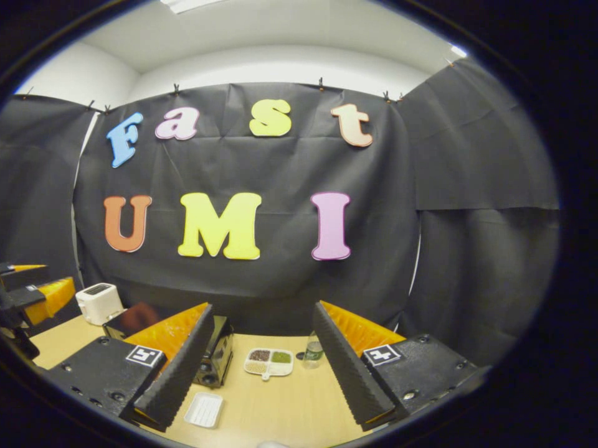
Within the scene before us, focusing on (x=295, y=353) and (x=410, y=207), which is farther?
(x=410, y=207)

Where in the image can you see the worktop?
(284, 404)

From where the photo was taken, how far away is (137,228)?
664mm

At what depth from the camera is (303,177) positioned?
0.758 m

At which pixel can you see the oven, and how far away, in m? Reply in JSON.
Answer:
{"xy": [213, 354], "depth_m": 0.342}

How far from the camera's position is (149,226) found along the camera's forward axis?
2.222 ft

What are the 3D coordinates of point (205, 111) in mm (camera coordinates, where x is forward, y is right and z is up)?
(707, -394, 595)

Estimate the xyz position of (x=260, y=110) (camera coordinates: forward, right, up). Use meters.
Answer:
(0.739, -0.144, 0.571)

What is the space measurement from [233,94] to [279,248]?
82.9cm

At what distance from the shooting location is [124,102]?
635 mm

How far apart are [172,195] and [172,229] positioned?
0.163m

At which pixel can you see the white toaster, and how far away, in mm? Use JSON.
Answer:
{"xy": [99, 303], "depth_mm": 434}

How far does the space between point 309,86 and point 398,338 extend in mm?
1082

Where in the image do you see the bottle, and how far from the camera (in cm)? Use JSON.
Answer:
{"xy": [314, 351], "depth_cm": 48.4}

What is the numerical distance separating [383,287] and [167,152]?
3.826ft

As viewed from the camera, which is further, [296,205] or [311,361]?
[296,205]

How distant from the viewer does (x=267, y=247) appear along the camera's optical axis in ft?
2.450

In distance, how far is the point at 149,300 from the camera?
0.646 m

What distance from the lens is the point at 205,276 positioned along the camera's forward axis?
71.4 centimetres

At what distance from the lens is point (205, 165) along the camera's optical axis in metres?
0.713
